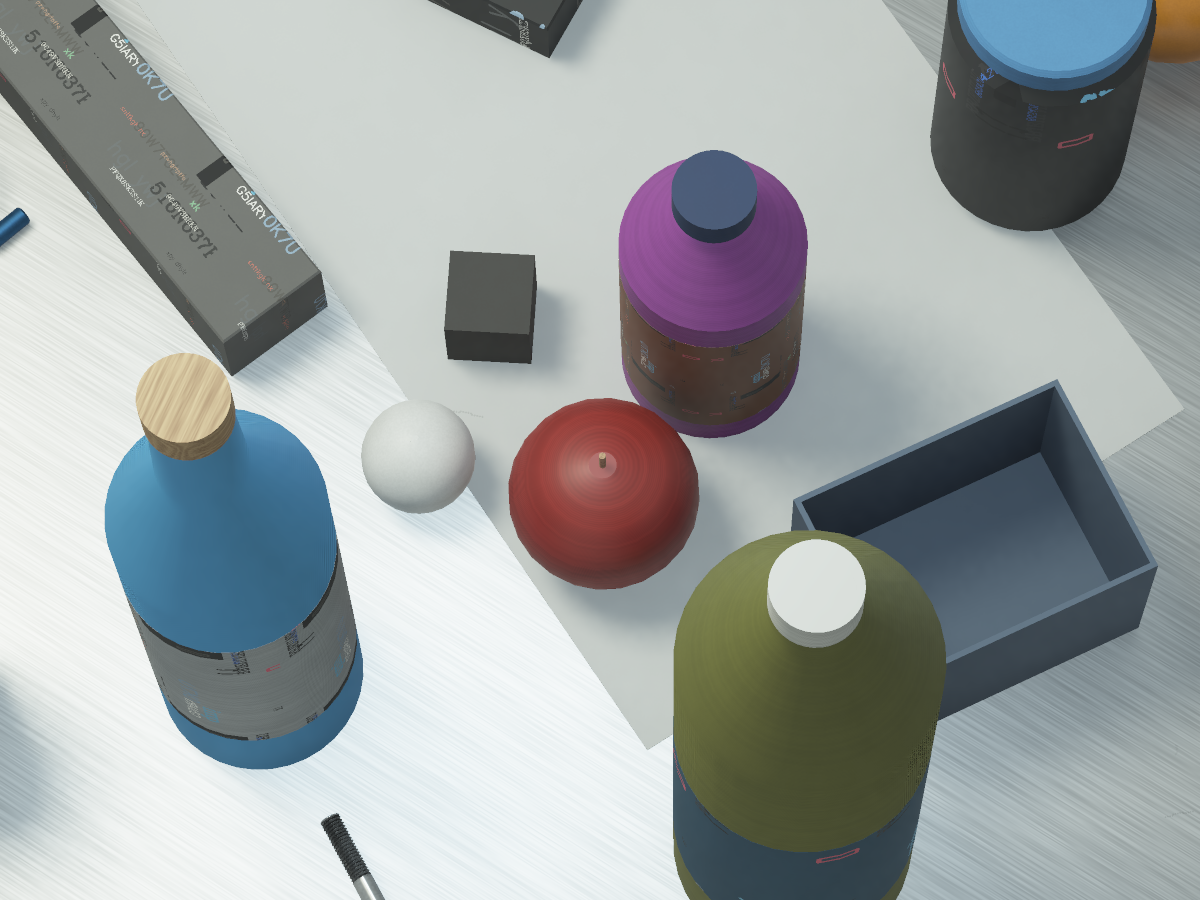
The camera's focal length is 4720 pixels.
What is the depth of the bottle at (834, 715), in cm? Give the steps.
Physical size ≈ 8.7 cm
Opposite edges: (673, 715), (938, 715)
Apparent size = 938 - 673 = 265 px
Depth = focal length · physical size / apparent size = 4720 · 8.7 / 265 = 155.0 cm
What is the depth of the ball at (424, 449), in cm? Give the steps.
Physical size ≈ 4.2 cm
Opposite edges: (378, 496), (458, 416)
Apparent size = √((458 - 378)² + (496 - 416)²) = 113 px
Depth = focal length · physical size / apparent size = 4720 · 4.2 / 113 = 175.4 cm
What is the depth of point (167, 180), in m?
1.788
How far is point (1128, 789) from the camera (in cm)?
174.3
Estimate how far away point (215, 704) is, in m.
1.671
